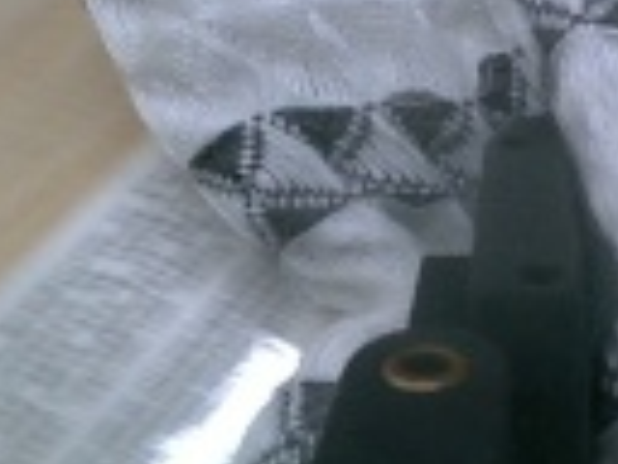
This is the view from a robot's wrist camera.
Operator: If you measured from the camera, how much farther would point column 55, row 335 be than point column 601, row 123 in inches?
Robot: 1.8 in
Operator: From the camera's point of view, is point column 335, row 45 more than 2 in away? Reply YES or NO.
Robot: YES
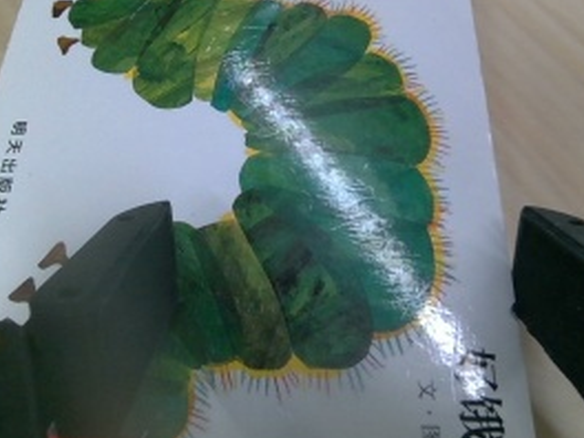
Operator: If you measured from the camera, how much farther would point column 124, row 80 be than point column 363, row 160 in inches?
Robot: 0.9 in
Operator: From the camera's point of view, is point column 489, row 63 more than 3 in away? Reply YES or NO.
Robot: YES
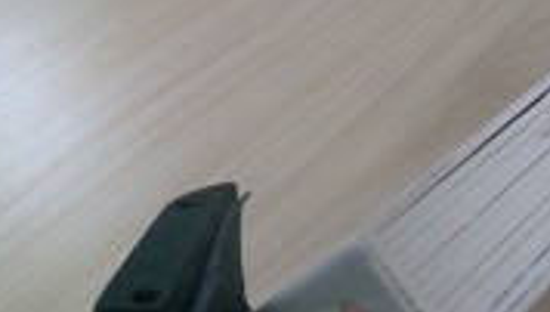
Operator: If you measured from the camera, how much farther would point column 75, row 13 be than point column 273, row 112 in inches?
Robot: 2.6 in
Operator: From the camera's point of view, is point column 461, row 137 more than 20 in away? Reply YES or NO.
Robot: NO
